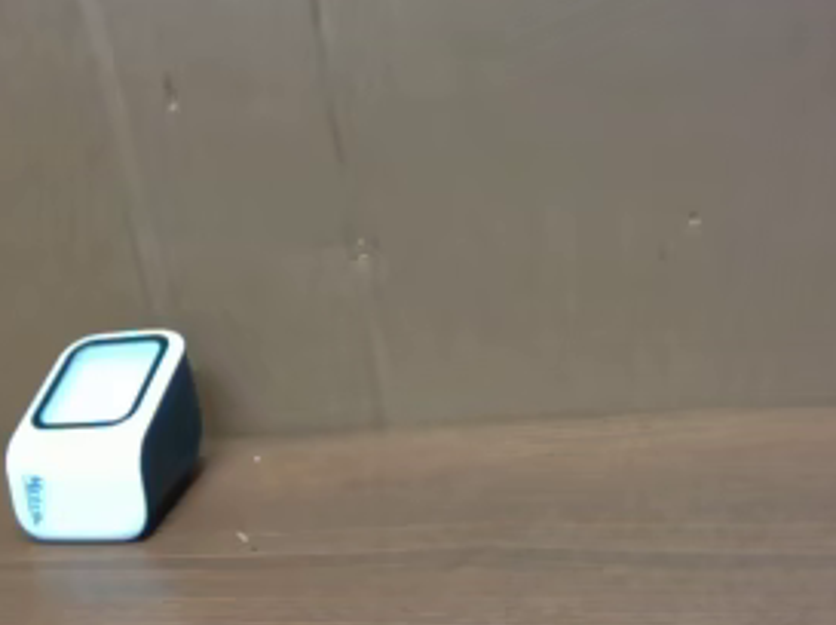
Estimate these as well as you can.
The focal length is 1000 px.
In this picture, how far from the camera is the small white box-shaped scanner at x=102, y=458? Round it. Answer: About 56 centimetres.
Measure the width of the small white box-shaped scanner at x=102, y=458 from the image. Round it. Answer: About 11 centimetres.
